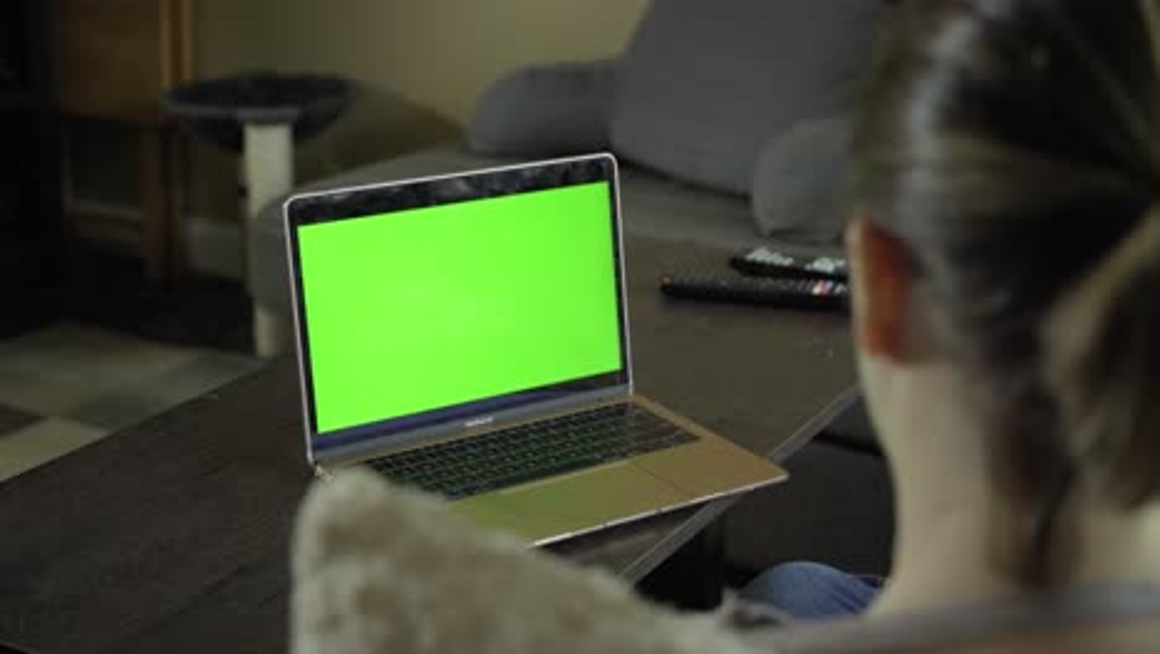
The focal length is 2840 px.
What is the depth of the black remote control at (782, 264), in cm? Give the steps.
Opposite edges: (729, 258), (848, 268)
Physical size across the view ≈ 10.9 cm
Apparent size = √((848 − 729)² + (268 − 258)²) = 119 px
Distance = focal length × physical size / apparent size = 2840 × 10.9 / 119 = 260.1 cm
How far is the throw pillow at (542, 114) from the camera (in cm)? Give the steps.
Opposite edges: (471, 118), (612, 106)
Physical size across the view ≈ 18.0 cm
Apparent size = √((612 − 471)² + (118 − 106)²) = 142 px
Distance = focal length × physical size / apparent size = 2840 × 18.0 / 142 = 360.0 cm
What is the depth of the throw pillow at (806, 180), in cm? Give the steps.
Opposite edges: (806, 121), (806, 241)
Physical size across the view ≈ 13.7 cm
Apparent size = 241 − 121 = 120 px
Distance = focal length × physical size / apparent size = 2840 × 13.7 / 120 = 324.2 cm
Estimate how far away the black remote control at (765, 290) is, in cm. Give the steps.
Opposite edges: (660, 283), (849, 298)
Physical size across the view ≈ 17.0 cm
Apparent size = √((849 − 660)² + (298 − 283)²) = 190 px
Distance = focal length × physical size / apparent size = 2840 × 17.0 / 190 = 254.1 cm
